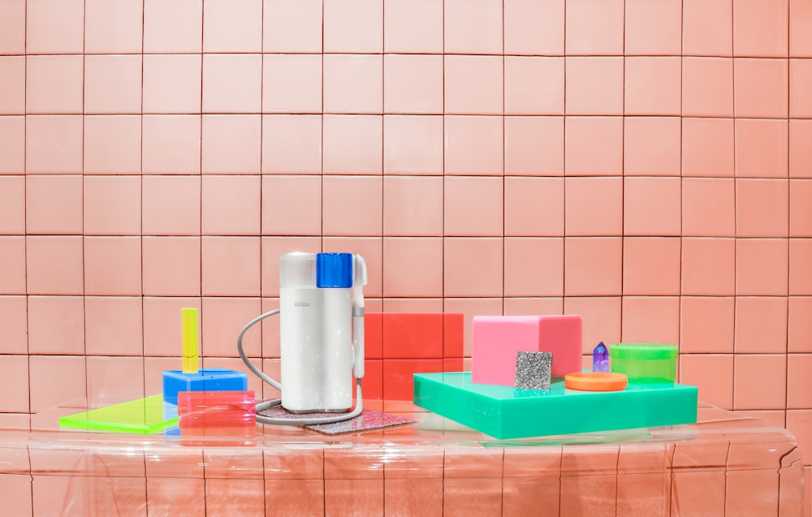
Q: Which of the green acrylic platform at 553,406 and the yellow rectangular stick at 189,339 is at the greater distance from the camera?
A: Checking the green acrylic platform at 553,406 against the yellow rectangular stick at 189,339, the farther from the camera turns out to be the yellow rectangular stick.
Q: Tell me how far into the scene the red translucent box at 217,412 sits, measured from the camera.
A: The depth of the red translucent box at 217,412 is 1.12 m.
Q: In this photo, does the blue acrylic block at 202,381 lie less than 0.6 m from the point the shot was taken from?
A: no
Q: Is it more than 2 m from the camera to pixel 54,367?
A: no
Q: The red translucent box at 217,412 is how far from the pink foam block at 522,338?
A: The real-world distance between the pink foam block at 522,338 and the red translucent box at 217,412 is approximately 0.38 m.
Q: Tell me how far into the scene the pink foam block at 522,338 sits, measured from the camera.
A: By my estimate, the pink foam block at 522,338 is 1.15 m from the camera.
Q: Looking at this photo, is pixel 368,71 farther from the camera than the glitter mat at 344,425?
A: yes
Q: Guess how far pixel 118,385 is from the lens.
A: Looking through the camera, pixel 118,385 is about 1.43 m away.
